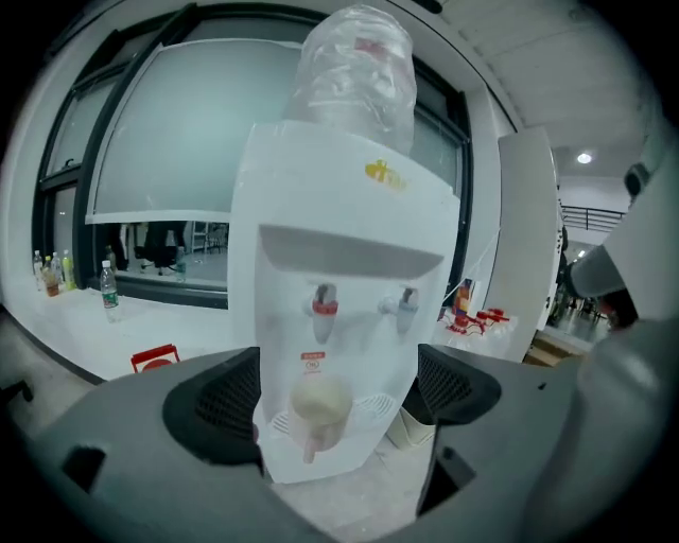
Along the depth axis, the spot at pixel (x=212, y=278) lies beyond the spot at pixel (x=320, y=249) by 54.8 centimetres.
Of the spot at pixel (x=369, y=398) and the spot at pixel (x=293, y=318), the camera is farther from the spot at pixel (x=369, y=398).
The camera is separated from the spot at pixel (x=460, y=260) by 111.6 centimetres.
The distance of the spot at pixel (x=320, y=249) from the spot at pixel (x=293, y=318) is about 9.1 centimetres.
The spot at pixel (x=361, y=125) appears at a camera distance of 18.4 centimetres.
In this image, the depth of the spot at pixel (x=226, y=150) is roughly 53.7 centimetres.
